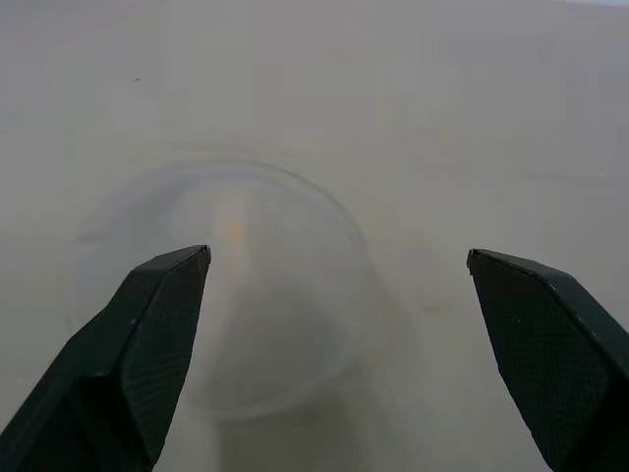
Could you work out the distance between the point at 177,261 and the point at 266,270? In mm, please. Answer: 60
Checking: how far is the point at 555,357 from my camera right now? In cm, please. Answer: 6.7
